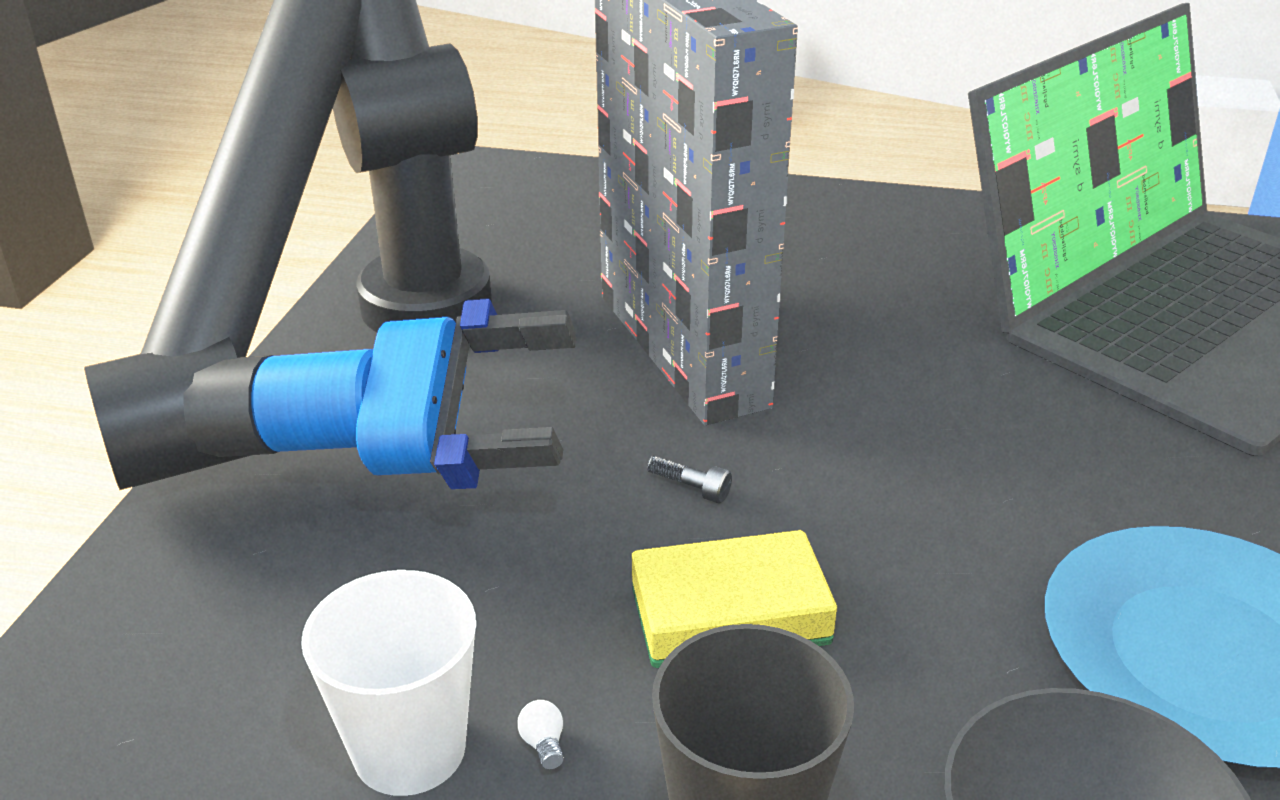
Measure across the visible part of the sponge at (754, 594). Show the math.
Actual size ~ 11.0 cm
Endpoints: (638, 610), (826, 585)
Apparent size = sqrt((826 - 638)**2 + (610 - 585)**2) = 190 px
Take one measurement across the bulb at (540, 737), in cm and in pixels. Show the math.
Actual size ~ 3.2 cm
Endpoints: (539, 700), (541, 763)
Apparent size = sqrt((541 - 539)**2 + (763 - 700)**2) = 63 px
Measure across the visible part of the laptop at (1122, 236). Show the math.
Actual size ~ 31.1 cm
Endpoints: (1053, 56), (1196, 429)
Apparent size = sqrt((1196 - 1053)**2 + (429 - 56)**2) = 399 px
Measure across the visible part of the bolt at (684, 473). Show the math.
Actual size ~ 6.0 cm
Endpoints: (648, 462), (729, 488)
Apparent size = sqrt((729 - 648)**2 + (488 - 462)**2) = 85 px
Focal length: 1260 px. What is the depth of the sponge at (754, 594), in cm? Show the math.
Distance from the camera = focal length * actual size / apparent size = 1260 * 11.0 / 190 = 72.9 cm
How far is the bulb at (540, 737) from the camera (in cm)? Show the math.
Distance from the camera = focal length * actual size / apparent size = 1260 * 3.2 / 63 = 64.0 cm
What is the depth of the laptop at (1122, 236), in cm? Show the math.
Distance from the camera = focal length * actual size / apparent size = 1260 * 31.1 / 399 = 98.2 cm
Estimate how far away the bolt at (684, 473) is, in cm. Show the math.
Distance from the camera = focal length * actual size / apparent size = 1260 * 6.0 / 85 = 88.9 cm
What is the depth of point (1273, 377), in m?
0.930
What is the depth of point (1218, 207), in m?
2.876
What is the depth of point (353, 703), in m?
0.589
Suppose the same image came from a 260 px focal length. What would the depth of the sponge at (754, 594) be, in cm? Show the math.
Distance from the camera = focal length * actual size / apparent size = 260 * 11.0 / 190 = 15.1 cm
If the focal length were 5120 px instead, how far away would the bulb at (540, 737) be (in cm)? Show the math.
Distance from the camera = focal length * actual size / apparent size = 5120 * 3.2 / 63 = 260.1 cm
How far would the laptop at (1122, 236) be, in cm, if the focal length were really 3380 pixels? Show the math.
Distance from the camera = focal length * actual size / apparent size = 3380 * 31.1 / 399 = 263.5 cm
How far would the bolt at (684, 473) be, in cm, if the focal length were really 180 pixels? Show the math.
Distance from the camera = focal length * actual size / apparent size = 180 * 6.0 / 85 = 12.7 cm
